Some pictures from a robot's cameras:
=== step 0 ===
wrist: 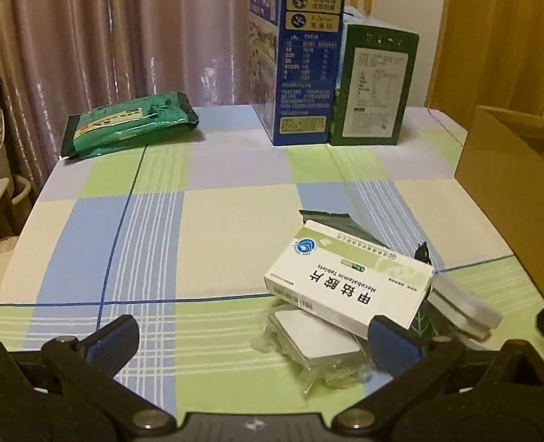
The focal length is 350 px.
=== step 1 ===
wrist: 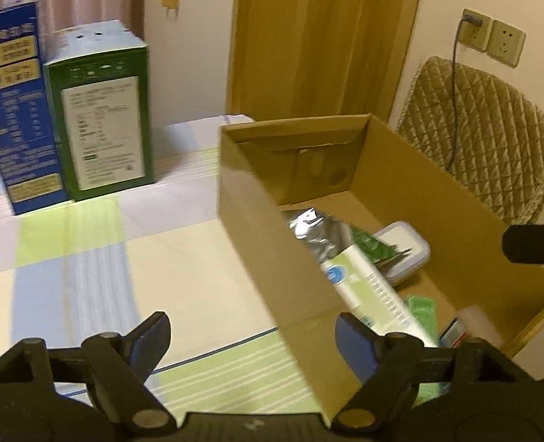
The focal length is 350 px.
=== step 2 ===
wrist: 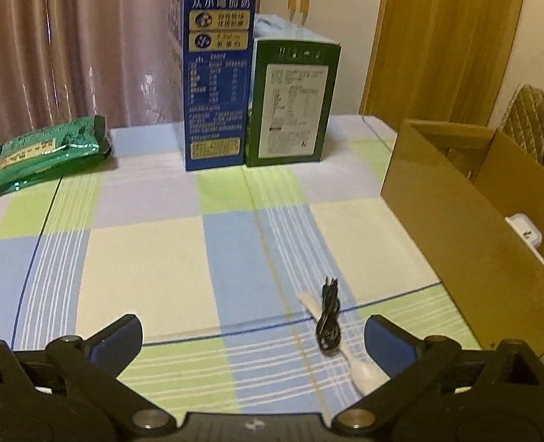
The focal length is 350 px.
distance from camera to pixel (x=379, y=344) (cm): 12.2
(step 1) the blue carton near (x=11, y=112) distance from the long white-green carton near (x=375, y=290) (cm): 43.6
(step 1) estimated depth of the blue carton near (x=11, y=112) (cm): 31.8
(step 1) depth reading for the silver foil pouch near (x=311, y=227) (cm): 37.9
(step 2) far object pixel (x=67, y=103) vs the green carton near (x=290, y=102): pixel (x=67, y=103)
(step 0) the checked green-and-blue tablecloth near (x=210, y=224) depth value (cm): 39.3
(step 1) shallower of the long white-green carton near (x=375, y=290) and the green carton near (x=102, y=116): long white-green carton
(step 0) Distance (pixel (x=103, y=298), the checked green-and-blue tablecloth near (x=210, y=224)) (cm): 14.6
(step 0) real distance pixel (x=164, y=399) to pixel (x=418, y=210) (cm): 37.7
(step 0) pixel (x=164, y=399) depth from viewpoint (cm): 23.4
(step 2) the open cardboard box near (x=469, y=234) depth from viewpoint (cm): 34.1
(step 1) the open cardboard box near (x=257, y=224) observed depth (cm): 31.7
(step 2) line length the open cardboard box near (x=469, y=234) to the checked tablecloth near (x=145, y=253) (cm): 36.6
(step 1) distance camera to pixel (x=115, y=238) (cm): 39.9
